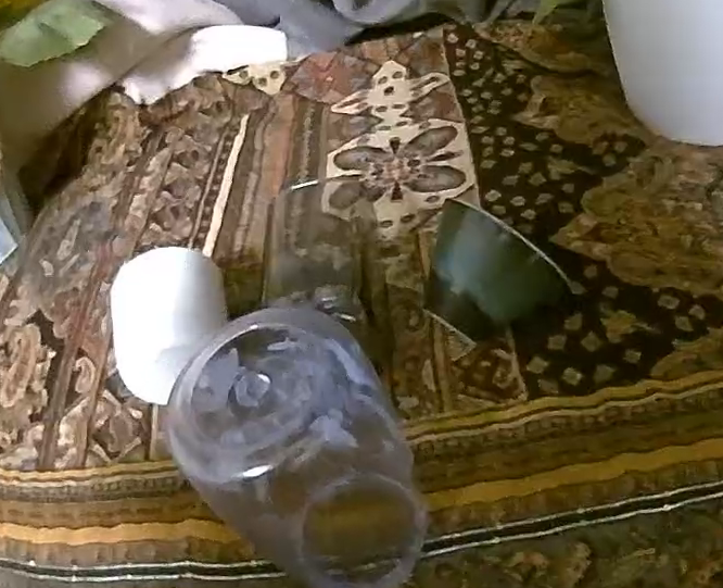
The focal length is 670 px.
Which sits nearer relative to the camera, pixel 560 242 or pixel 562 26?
pixel 560 242

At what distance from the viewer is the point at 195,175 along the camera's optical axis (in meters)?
0.542

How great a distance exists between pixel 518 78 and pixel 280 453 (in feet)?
1.371

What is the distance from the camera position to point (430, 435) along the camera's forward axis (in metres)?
0.308

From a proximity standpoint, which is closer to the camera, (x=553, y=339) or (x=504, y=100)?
(x=553, y=339)

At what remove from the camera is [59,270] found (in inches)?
20.33

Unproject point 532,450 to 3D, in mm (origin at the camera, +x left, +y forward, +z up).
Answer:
(-77, 287, -70)

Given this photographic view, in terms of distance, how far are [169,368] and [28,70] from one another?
414mm

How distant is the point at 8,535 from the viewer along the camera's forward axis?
1.137 feet

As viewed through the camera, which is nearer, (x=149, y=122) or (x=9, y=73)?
(x=9, y=73)

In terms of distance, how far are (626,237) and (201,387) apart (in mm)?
270

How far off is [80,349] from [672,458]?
0.375 meters

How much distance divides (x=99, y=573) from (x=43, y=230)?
0.365 metres

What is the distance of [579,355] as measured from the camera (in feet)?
1.038

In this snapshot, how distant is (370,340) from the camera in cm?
32.3

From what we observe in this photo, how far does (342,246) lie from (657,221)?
0.615 feet

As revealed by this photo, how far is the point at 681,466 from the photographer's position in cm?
26.0

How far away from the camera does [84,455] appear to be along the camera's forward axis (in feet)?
1.205

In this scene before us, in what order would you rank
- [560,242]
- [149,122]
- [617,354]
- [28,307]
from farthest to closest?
[149,122]
[28,307]
[560,242]
[617,354]

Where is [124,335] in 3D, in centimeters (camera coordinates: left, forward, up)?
(12.8, 34.4, -1.6)

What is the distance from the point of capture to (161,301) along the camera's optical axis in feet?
1.125

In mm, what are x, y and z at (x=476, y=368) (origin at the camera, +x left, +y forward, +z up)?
(-57, 328, -37)

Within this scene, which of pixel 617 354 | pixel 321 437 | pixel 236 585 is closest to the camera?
pixel 321 437
